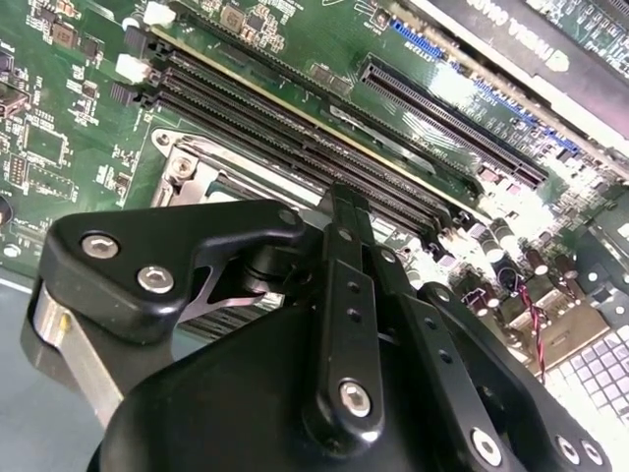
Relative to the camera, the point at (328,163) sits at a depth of 16.6 cm.
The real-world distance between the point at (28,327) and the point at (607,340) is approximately 21.5 cm.
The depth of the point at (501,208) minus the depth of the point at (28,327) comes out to 10.2 cm.
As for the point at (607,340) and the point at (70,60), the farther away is the point at (607,340).
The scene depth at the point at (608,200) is 17.6 cm.
